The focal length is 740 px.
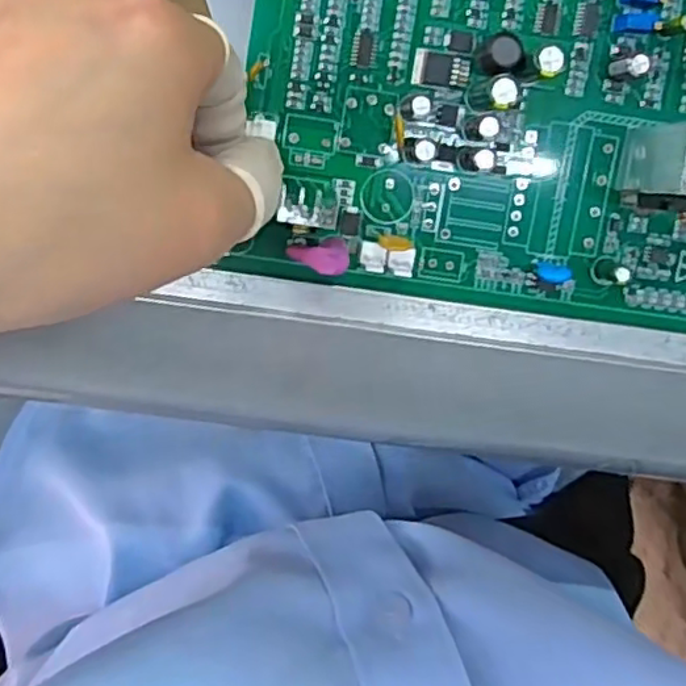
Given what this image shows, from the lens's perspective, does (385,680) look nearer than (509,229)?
Yes

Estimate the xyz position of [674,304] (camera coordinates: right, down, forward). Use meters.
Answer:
(0.107, -0.014, 0.250)

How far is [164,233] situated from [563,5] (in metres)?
0.148

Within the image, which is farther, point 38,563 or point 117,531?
point 38,563

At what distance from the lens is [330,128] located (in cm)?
22.2

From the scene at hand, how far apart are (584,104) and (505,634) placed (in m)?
0.156

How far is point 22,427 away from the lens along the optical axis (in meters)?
0.388

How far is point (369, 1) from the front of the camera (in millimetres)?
213

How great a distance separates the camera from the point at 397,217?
231 mm

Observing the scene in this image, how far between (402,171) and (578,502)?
342 millimetres

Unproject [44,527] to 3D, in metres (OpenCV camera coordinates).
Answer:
(-0.144, 0.086, 0.365)

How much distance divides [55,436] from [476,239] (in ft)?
0.778

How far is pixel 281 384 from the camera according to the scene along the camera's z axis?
0.229 metres

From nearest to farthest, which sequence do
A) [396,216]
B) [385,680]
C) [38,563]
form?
[385,680], [396,216], [38,563]

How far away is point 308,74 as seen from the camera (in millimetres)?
216

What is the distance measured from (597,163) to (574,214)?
1.7cm

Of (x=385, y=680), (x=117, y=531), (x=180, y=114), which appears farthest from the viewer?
(x=117, y=531)

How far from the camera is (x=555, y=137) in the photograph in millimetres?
230

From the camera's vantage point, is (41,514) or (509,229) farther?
(41,514)

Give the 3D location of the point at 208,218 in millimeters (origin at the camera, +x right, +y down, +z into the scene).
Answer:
(-30, -28, 161)

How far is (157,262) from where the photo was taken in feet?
0.507

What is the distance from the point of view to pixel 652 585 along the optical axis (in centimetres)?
67.3

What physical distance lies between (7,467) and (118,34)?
31.3 cm
